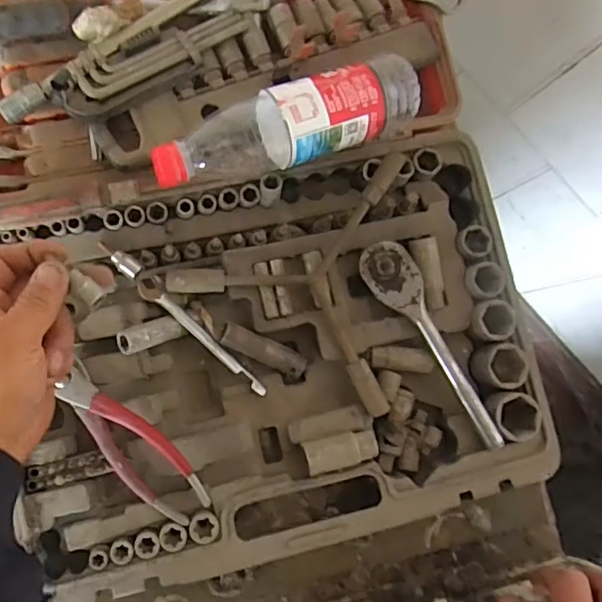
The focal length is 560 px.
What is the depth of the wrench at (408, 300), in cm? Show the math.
Opposite edges: (366, 247), (504, 444)
Physical span across the line of sight ≈ 20.7 cm
Span in the image = sqrt((504 - 366)^2 + (444 - 247)^2) = 241 px
Distance from the camera = focal length * physical span / span in the image = 560 * 20.7 / 241 = 48.1 cm
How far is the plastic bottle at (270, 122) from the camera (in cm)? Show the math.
Opposite edges: (152, 166), (419, 86)
Physical span across the line of sight ≈ 23.2 cm
Span in the image = sqrt((419 - 152)^2 + (166 - 86)^2) = 279 px
Distance from the camera = focal length * physical span / span in the image = 560 * 23.2 / 279 = 46.6 cm
